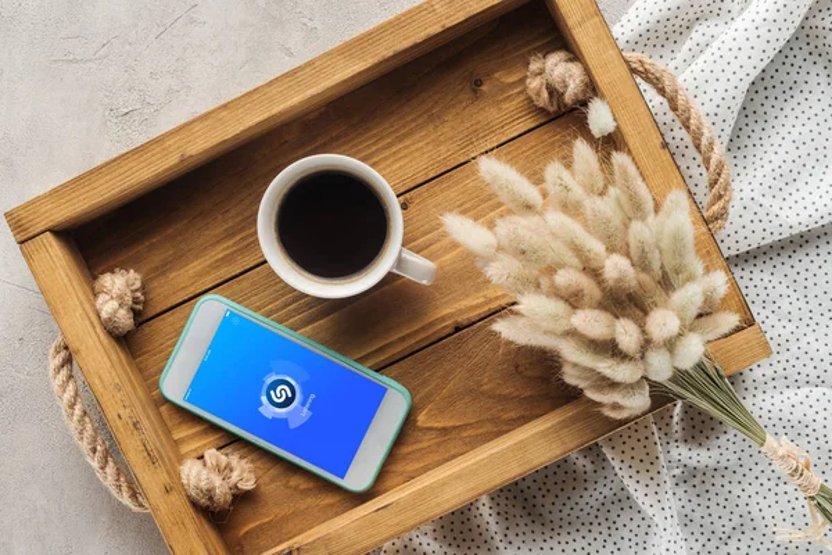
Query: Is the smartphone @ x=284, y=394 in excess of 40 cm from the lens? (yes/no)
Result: Yes.
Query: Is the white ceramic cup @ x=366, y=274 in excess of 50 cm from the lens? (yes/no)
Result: Yes.
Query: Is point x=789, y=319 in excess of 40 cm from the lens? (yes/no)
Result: Yes.
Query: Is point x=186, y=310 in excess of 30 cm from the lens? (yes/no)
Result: Yes.
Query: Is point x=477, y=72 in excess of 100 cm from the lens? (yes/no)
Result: No.
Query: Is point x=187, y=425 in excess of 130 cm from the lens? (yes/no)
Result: No.
